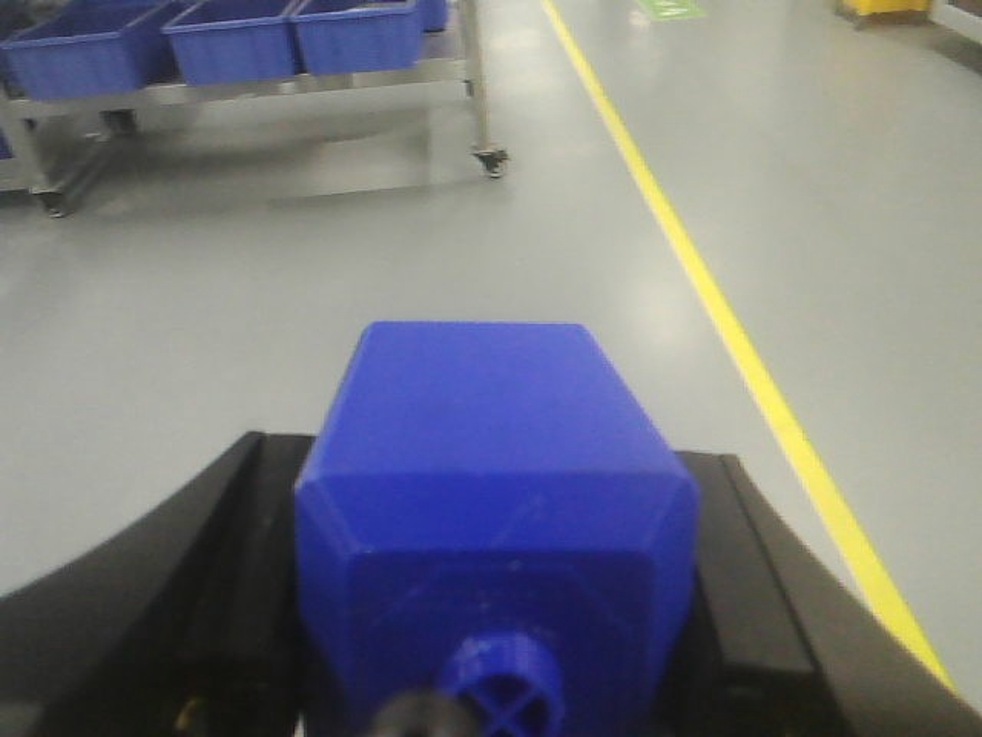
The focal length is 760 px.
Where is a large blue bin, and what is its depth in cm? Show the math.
Location: (496, 507)
Opposite edges: (296, 529), (694, 529)
Apparent size = 694 - 296 = 398 px
Real size ≈ 4.5 cm
Distance = focal length · real size / apparent size = 760 · 4.5 / 398 = 8.6 cm
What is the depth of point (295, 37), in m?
2.142
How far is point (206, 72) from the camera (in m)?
2.140
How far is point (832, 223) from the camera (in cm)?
201.6
